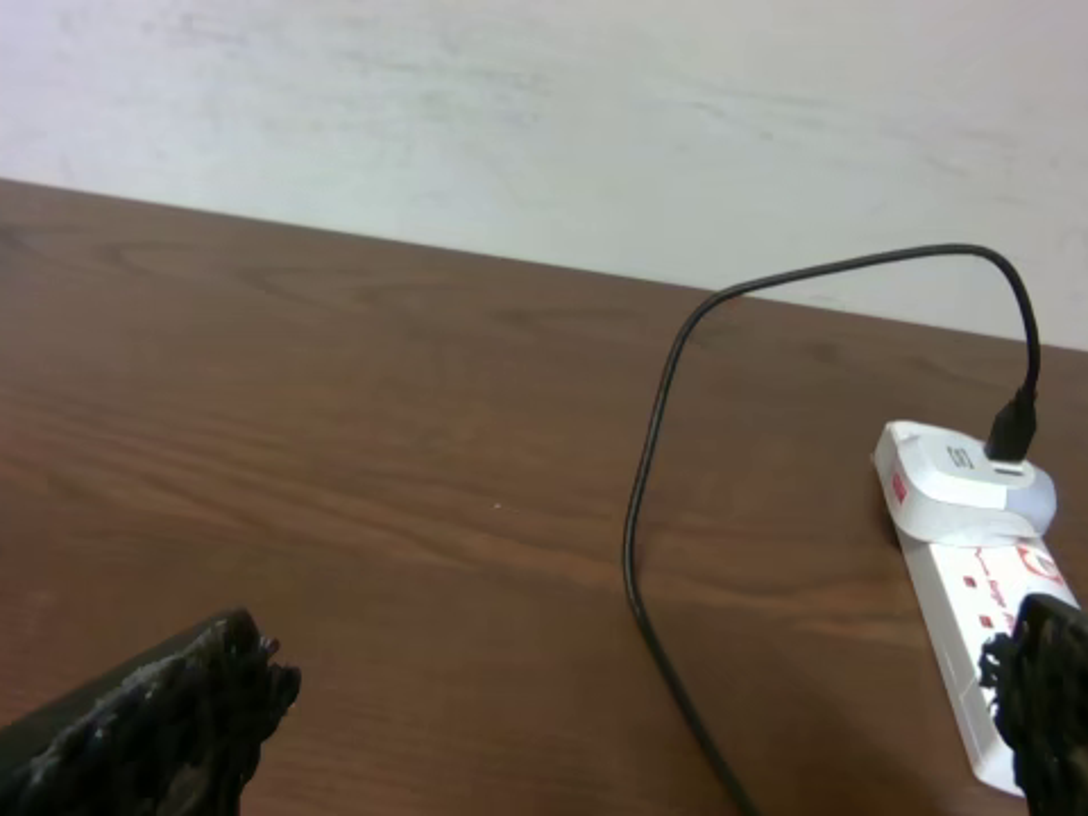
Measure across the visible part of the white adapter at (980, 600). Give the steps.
True size ≈ 5.8 cm
Opposite edges: (925, 618), (1059, 575)
Size in pixels = √((1059 - 925)² + (618 - 575)²) = 141 px
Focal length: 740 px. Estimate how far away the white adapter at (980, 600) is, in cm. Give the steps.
Depth = focal length × true size / size in pixels = 740 × 5.8 / 141 = 30.4 cm
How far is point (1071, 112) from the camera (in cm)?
52.0
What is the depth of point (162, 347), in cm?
44.2
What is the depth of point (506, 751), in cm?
25.1
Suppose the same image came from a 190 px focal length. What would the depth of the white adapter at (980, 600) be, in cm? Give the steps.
Depth = focal length × true size / size in pixels = 190 × 5.8 / 141 = 7.8 cm
